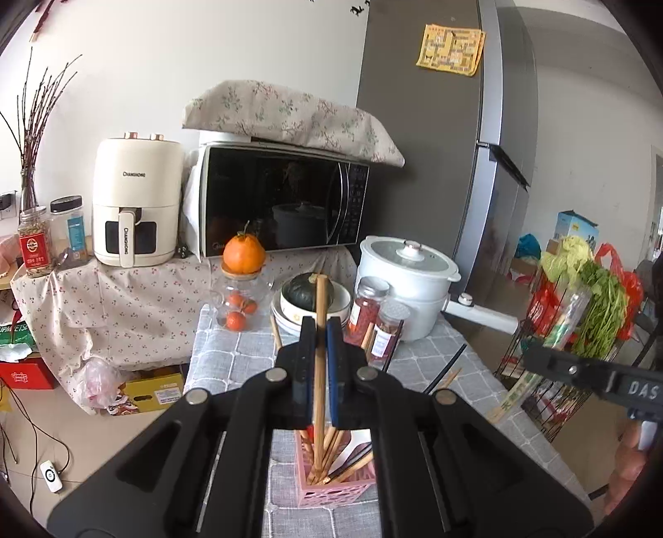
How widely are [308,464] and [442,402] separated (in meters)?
0.199

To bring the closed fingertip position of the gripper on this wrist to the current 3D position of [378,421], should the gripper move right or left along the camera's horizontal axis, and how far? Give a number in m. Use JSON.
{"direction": "right", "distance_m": 0.017}

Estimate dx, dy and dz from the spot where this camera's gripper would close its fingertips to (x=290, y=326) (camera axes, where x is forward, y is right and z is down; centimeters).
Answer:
(36.0, -5.8, 9.5)

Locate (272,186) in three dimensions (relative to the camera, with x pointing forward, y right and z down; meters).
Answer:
(0.552, -0.107, -0.168)

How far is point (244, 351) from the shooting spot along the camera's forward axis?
441mm

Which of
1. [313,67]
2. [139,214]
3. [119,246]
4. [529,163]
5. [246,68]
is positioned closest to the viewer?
[119,246]

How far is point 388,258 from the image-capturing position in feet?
1.696

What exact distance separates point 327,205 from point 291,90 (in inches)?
12.15

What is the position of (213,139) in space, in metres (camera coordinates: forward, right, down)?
(0.461, -0.225, -0.255)

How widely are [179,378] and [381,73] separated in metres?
1.229

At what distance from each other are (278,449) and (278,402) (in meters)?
0.291

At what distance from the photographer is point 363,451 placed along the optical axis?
0.660ft

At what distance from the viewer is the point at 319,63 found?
77.1 cm

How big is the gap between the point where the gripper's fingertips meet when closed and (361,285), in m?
0.340

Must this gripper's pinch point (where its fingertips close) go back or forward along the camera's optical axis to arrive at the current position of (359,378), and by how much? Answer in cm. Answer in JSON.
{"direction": "back", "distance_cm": 4.9}

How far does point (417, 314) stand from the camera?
492 mm

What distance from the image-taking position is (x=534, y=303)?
0.449m

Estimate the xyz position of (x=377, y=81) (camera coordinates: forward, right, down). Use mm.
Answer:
(805, 224, -705)

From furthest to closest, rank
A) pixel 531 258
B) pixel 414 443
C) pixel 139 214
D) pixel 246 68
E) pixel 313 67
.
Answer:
pixel 531 258, pixel 313 67, pixel 246 68, pixel 139 214, pixel 414 443

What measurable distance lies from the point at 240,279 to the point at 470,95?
31.39 inches

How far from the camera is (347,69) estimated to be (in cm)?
84.0

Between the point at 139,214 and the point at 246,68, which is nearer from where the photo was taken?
the point at 139,214

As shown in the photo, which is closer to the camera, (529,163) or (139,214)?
(139,214)

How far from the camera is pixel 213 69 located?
0.590m

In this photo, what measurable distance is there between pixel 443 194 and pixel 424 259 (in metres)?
0.282

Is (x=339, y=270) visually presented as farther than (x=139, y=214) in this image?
Yes

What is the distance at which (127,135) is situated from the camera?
1.316ft
